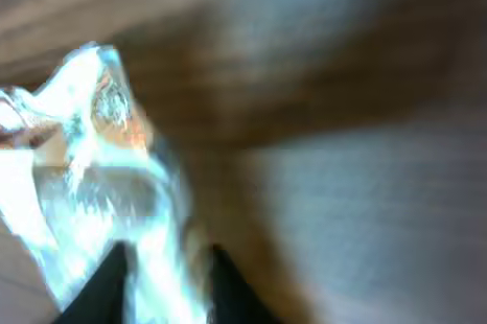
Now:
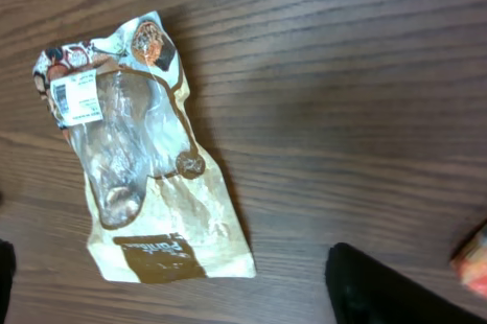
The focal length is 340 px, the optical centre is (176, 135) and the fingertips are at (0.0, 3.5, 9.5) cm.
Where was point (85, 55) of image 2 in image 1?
[16, 113]
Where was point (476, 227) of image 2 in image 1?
out of view
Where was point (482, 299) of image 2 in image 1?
out of view
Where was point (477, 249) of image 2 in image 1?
out of view
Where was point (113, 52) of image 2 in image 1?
[61, 119]
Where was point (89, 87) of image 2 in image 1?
[26, 186]
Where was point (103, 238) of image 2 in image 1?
out of view
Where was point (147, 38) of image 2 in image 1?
[120, 96]
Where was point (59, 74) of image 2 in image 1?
out of view
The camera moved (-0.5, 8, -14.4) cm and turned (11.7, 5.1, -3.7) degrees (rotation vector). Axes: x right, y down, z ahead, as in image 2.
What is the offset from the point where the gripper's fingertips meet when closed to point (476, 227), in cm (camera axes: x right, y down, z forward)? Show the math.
In image 1: out of view, so can't triangulate
Depth ~ 21.2 cm
Right of the camera ~ 18.9 cm
Down from the camera ~ 5.8 cm
From the fingertips = (right, down, depth) - fingertips = (18.9, 5.8, 21.2) - (0.0, 3.5, 9.5) = (18.9, 2.3, 11.7) cm
If I closed now, would that point be between the fingertips? no
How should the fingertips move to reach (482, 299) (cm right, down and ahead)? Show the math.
In image 1: out of view, so can't triangulate
Depth ~ 22.2 cm
Right of the camera ~ 20.1 cm
Down from the camera ~ 10.8 cm
From the fingertips = (right, down, depth) - fingertips = (20.1, 10.8, 22.2) - (0.0, 3.5, 9.5) = (20.1, 7.3, 12.7) cm
If I closed now, would that point be between the fingertips? no
